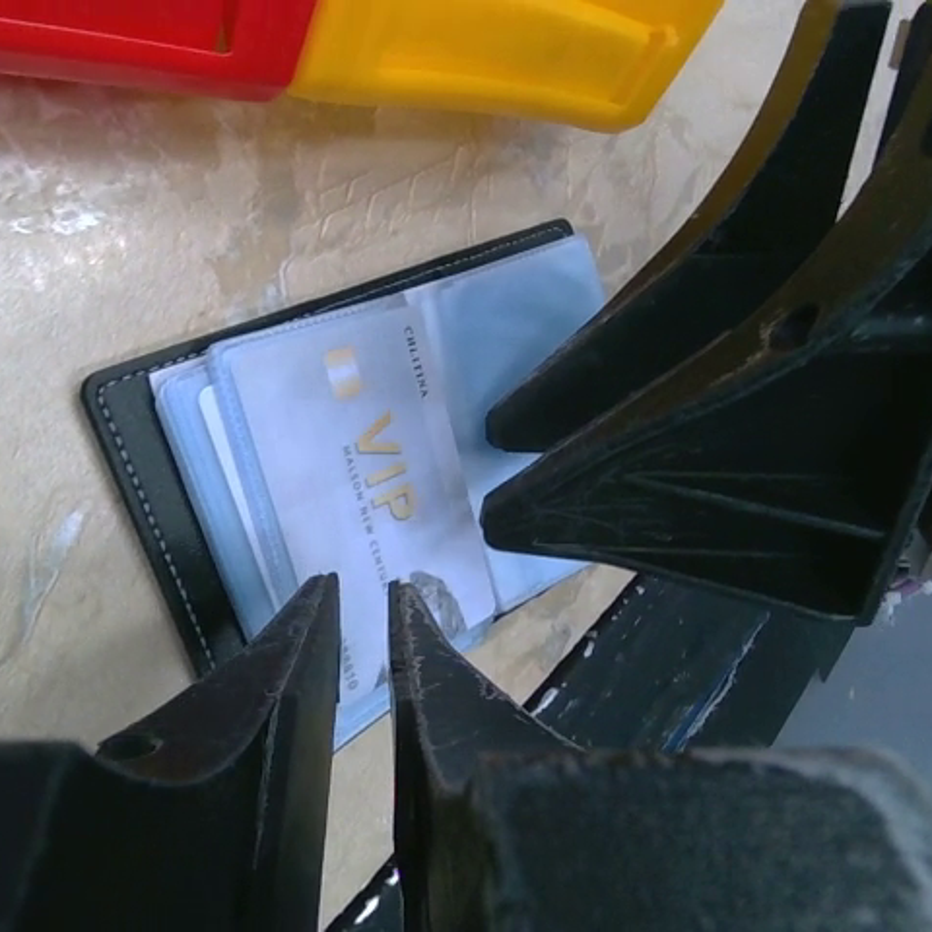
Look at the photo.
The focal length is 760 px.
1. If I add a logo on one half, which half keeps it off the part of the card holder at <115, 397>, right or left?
right
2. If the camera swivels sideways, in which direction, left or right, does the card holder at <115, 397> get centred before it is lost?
left
